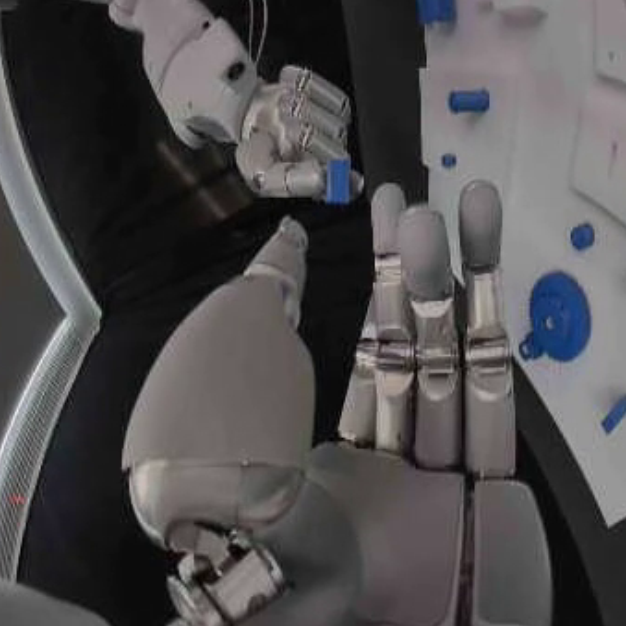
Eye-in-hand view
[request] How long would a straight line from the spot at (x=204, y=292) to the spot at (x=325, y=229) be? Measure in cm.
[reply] 72.7 centimetres
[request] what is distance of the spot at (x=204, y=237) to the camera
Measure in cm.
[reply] Approximately 135.5 centimetres.
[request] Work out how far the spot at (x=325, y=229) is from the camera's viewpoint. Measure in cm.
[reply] About 141.7 centimetres.
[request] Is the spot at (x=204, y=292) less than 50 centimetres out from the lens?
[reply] no
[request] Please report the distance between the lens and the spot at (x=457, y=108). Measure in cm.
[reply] It's roughly 14.9 centimetres from the lens.
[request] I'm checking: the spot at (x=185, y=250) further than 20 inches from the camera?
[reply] yes
